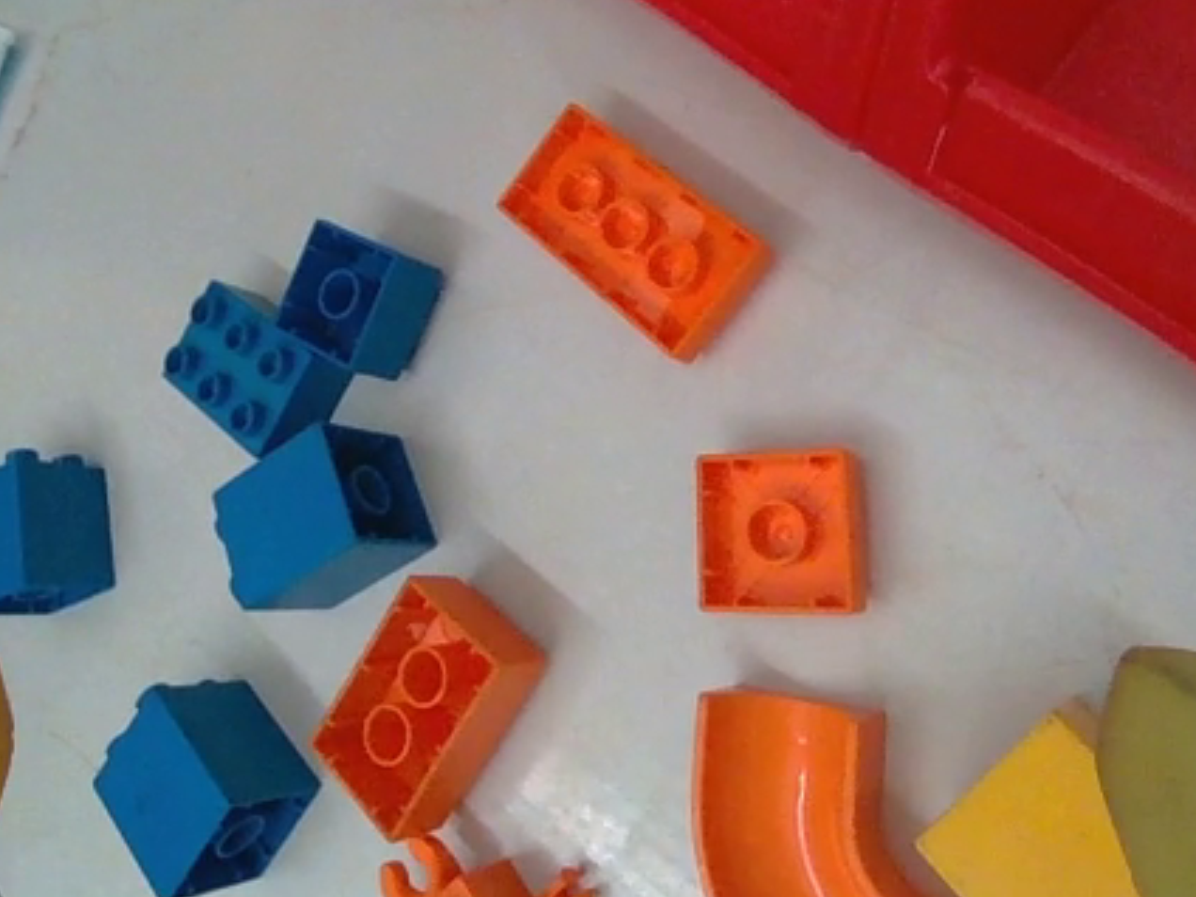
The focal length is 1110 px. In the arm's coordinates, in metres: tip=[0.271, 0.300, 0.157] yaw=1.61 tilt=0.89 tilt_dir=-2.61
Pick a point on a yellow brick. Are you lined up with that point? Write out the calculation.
Yellow brick: at (1025, 839)
Spot straight below the gripper: (925, 657)
Offset right in the image ≈ 0.019 m
Offset up in the image ≈ -0.026 m
Image right, in the arm's axes = (cos(yaw), sin(yaw)) = (cos(1.61), sin(1.61)) = (-0.039, 0.999)
Image up, in the arm's axes = (-sin(yaw), cos(yaw)) = (-0.999, -0.039)
Move = offset right · image right + offset up · image up = 0.019 · (-0.039, 0.999) + (-0.026) · (-0.999, -0.039) = (0.025, 0.020) m
New position = tip + move = (0.271, 0.300) + (0.025, 0.020) = (0.296, 0.320) m
Length of the move = √(0.025² + 0.020²) = 0.032 m
Lined up (within 0.02 m)? 0.032 ≥ 0.02, so no
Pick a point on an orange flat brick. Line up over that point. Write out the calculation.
Orange flat brick: at (630, 229)
Spot straight below the gripper: (925, 657)
Offset right in the image ≈ -0.057 m
Offset up in the image ≈ 0.095 m
Image right, in the arm's axes = (cos(yaw), sin(yaw)) = (cos(1.61), sin(1.61)) = (-0.039, 0.999)
Image up, in the arm's axes = (-sin(yaw), cos(yaw)) = (-0.999, -0.039)
Move = offset right · image right + offset up · image up = -0.057 · (-0.039, 0.999) + 0.095 · (-0.999, -0.039) = (-0.093, -0.061) m
New position = tip + move = (0.271, 0.300) + (-0.093, -0.061) = (0.178, 0.239) m
Length of the move = √((-0.093)² + (-0.061)²) = 0.111 m
Lined up before moving (within 0.02 m)? 0.111 ≥ 0.02, so no
